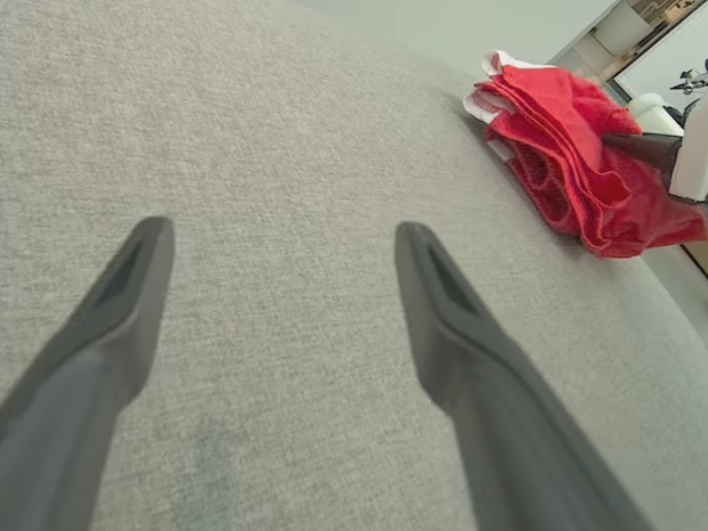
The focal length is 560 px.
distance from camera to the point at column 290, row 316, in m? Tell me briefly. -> That's 0.181 metres.
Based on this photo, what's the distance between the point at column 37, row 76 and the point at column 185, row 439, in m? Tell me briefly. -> Around 0.124 metres.
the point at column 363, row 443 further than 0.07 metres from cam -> Yes.
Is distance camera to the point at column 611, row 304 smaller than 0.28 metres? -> No.
